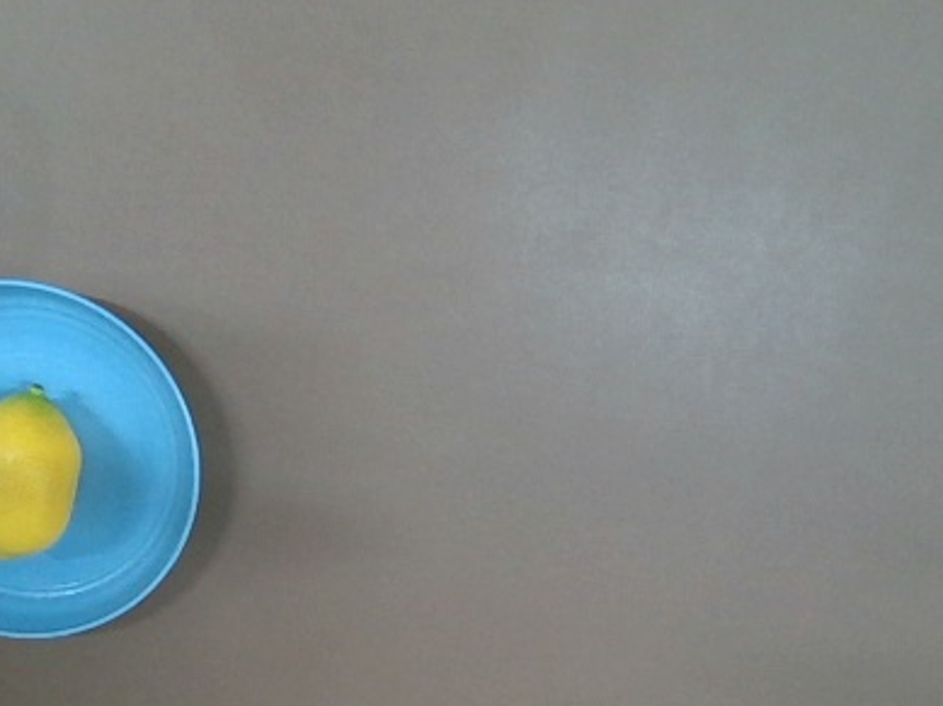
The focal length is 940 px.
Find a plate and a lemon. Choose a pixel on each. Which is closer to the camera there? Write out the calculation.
Plate: at (136, 520), depth ≈ 52.7 cm
Lemon: at (15, 476), depth ≈ 46.9 cm
Comparison: 46.9 < 52.7
Answer: lemon
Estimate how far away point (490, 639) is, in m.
0.559
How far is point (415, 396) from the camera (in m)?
0.527
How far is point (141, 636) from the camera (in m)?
0.555
